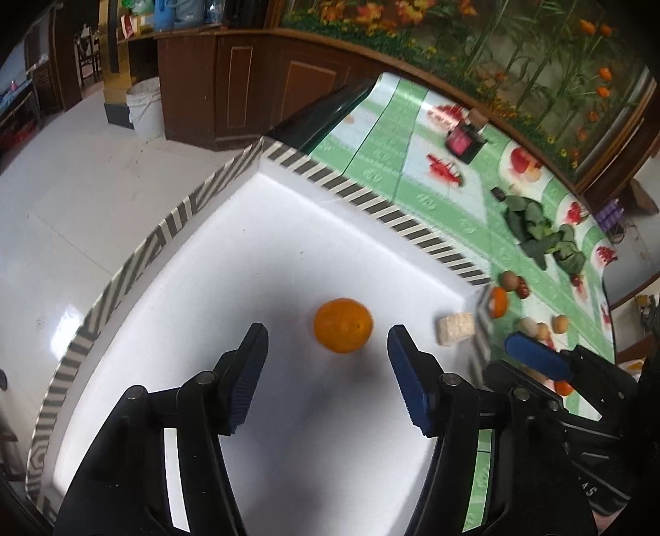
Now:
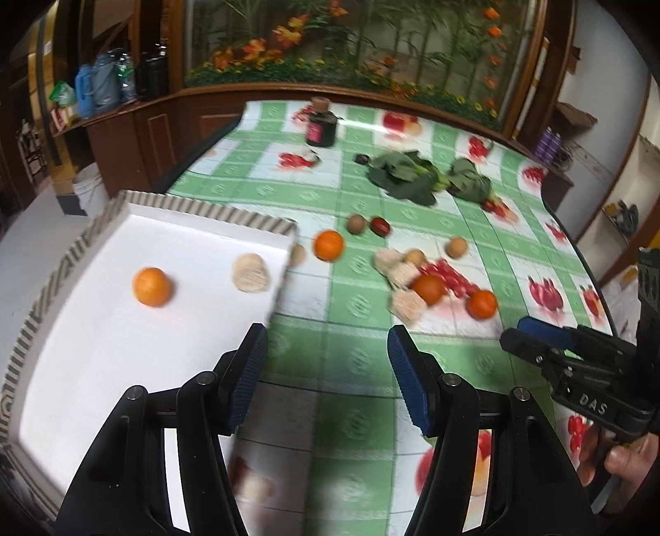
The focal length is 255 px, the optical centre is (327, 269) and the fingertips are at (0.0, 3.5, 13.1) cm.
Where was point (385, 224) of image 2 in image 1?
[526, 286]
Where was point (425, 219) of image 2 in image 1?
[542, 285]
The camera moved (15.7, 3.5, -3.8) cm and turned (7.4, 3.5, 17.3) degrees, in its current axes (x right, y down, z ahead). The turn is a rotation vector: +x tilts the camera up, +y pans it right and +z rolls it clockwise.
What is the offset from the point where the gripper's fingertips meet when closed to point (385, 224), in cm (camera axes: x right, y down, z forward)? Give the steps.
Same point in image 1: (526, 286)
Lens distortion: too large to triangulate
Estimated depth: about 28.3 cm
Right of the camera: about 6.6 cm
Down from the camera: about -5.2 cm
From the fingertips = (right, down, depth) - fingertips = (6.6, -5.2, 28.3) - (0.0, 3.5, 13.1) = (6.6, -8.7, 15.2) cm
Is that point where the fingertips would close? no
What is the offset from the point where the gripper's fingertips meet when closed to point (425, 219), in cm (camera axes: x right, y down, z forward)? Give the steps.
Same point in image 1: (542, 285)
Lens distortion: too large to triangulate
Estimated depth: about 32.6 cm
Right of the camera: about 13.5 cm
Down from the camera: about -6.8 cm
From the fingertips = (right, down, depth) - fingertips = (13.5, -6.8, 32.6) - (0.0, 3.5, 13.1) = (13.5, -10.3, 19.5) cm
Is that point where the fingertips would close? no
